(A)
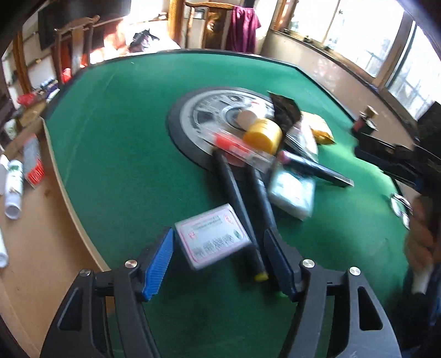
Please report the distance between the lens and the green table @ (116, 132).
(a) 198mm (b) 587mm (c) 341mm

a

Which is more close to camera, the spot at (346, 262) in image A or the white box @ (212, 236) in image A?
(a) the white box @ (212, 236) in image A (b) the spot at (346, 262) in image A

a

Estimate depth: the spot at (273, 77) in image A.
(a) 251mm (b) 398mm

b

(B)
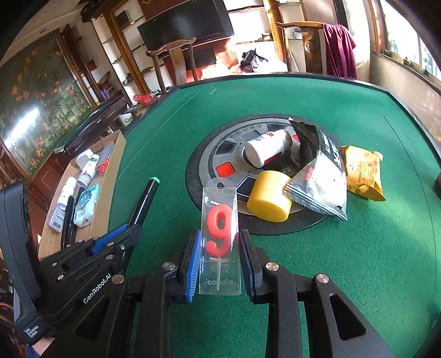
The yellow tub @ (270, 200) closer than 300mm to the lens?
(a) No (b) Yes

b

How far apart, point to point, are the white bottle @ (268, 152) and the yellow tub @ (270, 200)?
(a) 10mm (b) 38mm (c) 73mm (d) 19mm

c

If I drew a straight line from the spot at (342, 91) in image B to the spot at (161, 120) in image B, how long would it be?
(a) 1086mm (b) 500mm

b

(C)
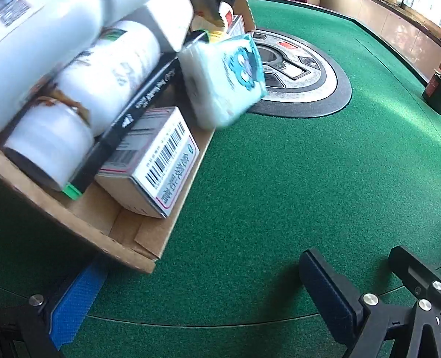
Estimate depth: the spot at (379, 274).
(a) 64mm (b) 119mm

b

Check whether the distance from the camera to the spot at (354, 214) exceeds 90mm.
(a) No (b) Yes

b

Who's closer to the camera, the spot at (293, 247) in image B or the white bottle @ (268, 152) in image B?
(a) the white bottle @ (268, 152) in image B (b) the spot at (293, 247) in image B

b

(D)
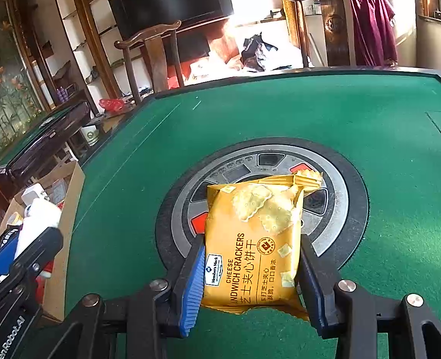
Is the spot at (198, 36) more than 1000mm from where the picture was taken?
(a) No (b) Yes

b

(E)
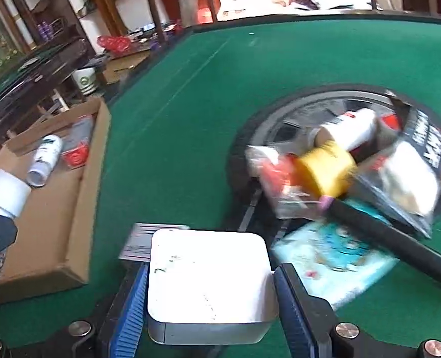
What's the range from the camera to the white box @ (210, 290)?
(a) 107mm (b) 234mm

a

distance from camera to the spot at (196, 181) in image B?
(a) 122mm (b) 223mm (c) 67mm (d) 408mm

b

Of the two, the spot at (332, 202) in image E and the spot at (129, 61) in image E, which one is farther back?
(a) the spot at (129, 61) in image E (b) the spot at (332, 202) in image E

a

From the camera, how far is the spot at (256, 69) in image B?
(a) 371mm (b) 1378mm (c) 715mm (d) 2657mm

b

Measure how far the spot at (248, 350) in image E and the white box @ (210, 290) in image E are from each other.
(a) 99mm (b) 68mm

a

